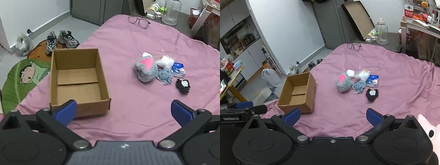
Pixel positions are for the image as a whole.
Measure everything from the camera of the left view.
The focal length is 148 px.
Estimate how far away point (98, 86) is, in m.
0.488
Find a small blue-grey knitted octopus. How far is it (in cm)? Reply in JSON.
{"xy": [166, 75], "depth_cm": 53.8}
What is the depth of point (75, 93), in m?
0.456
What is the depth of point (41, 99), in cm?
41.2
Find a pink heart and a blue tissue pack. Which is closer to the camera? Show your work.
Pink heart: pixel (145, 70), depth ≈ 49.3 cm
Blue tissue pack: pixel (179, 69), depth ≈ 56.7 cm
Comparison: 49.3 < 56.7
Closer to the camera: pink heart
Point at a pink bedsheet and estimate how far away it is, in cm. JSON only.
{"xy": [146, 112], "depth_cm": 44.4}
